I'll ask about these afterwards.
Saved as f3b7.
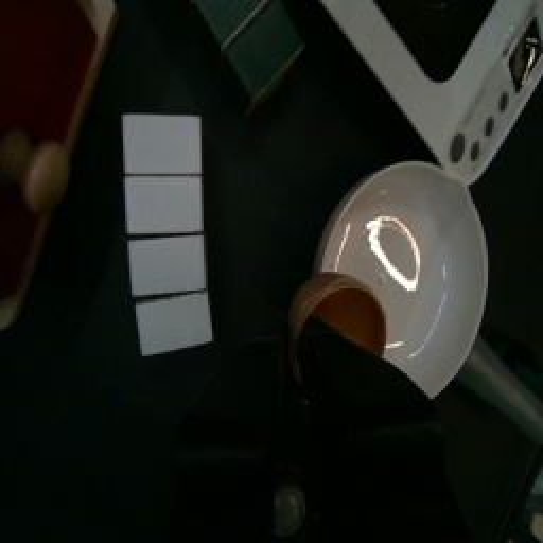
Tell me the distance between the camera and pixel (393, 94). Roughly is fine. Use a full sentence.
The camera sees pixel (393, 94) at a depth of 17 centimeters.

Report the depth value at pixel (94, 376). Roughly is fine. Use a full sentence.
From the look of it, pixel (94, 376) is 19 centimeters from the camera.

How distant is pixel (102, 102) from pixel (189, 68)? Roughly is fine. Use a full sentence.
distance from pixel (189, 68) to pixel (102, 102) is roughly 5 centimeters

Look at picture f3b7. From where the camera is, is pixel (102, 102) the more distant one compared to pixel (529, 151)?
nope

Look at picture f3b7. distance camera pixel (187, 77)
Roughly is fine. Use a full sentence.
The z-distance from the camera to pixel (187, 77) is 18 centimeters.

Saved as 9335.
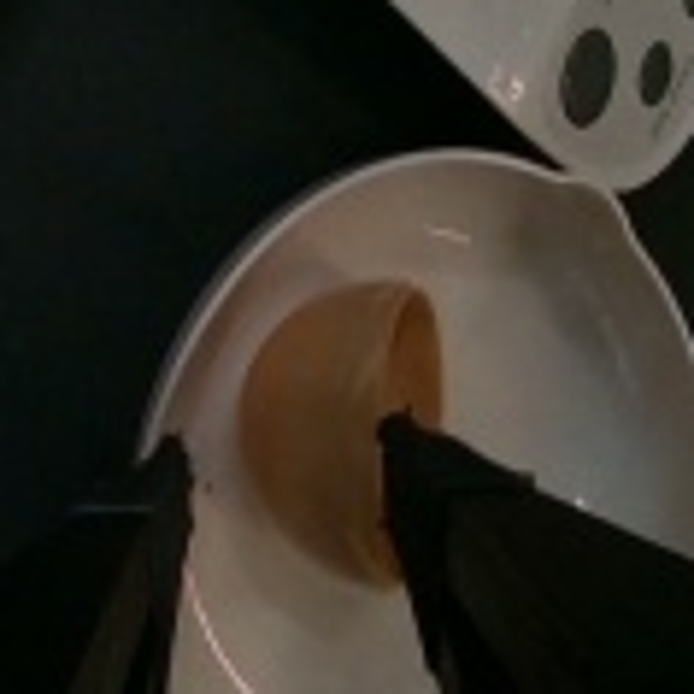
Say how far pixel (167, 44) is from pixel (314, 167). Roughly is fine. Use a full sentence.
The direct distance between pixel (167, 44) and pixel (314, 167) works out to 3 centimeters.

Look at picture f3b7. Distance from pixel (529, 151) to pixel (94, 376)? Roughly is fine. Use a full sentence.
The Euclidean distance from pixel (94, 376) to pixel (529, 151) measures 30 centimeters.

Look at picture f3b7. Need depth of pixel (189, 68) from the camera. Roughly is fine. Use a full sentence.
Measured from the camera, pixel (189, 68) is 18 centimeters away.

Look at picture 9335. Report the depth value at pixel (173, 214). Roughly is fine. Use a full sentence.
Along the camera's viewing axis, pixel (173, 214) is 16 centimeters out.

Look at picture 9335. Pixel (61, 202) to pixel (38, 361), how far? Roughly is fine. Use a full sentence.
A straight line from pixel (61, 202) to pixel (38, 361) would be 2 centimeters long.

